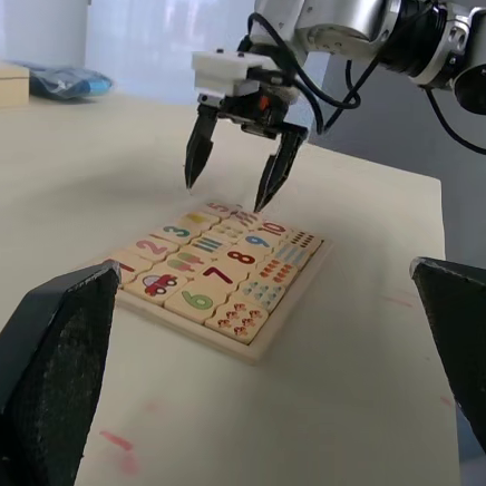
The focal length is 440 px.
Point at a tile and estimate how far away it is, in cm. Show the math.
Position in the image: (240, 319)
Endpoints: (217, 309), (260, 328)
Size in the image = √((260 − 217)² + (328 − 309)²) = 47 px
Physical size ≈ 2.8 cm
Depth = focal length × physical size / size in the image = 440 × 2.8 / 47 = 26.2 cm
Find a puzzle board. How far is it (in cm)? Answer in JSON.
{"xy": [220, 274], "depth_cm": 30.1}
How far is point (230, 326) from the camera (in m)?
0.250
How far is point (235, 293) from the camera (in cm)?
28.2
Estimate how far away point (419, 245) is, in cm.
43.6
